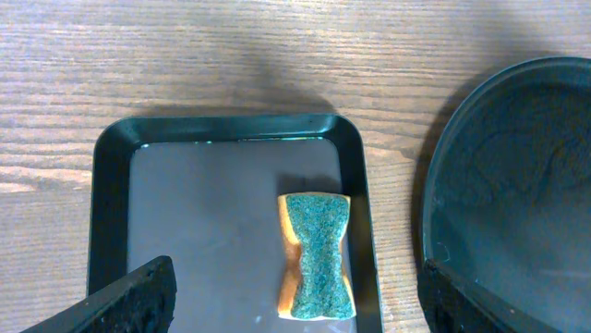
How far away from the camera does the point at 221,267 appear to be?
232 mm

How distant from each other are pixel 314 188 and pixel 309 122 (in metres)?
0.06

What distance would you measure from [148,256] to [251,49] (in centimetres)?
19.5

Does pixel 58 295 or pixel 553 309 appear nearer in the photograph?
pixel 58 295

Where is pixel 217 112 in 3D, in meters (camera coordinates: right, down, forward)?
(-0.069, -0.047, 0.257)

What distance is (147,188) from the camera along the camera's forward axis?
0.24m

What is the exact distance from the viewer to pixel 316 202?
0.732ft

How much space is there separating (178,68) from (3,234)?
18.0cm

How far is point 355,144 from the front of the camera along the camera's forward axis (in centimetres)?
24.5

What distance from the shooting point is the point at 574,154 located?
0.30 m

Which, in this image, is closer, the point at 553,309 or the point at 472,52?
the point at 553,309

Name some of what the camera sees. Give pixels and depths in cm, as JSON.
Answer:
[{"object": "small rectangular tray", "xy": [185, 230], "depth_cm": 23.3}]

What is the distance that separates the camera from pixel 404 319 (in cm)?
24.3

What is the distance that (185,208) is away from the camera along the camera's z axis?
23.7cm

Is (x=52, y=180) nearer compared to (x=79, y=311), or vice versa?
(x=79, y=311)

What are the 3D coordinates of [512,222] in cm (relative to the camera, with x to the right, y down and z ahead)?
(19.7, 5.1, 27.2)

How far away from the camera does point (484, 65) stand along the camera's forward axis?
1.007 feet

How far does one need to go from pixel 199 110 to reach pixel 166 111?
26mm
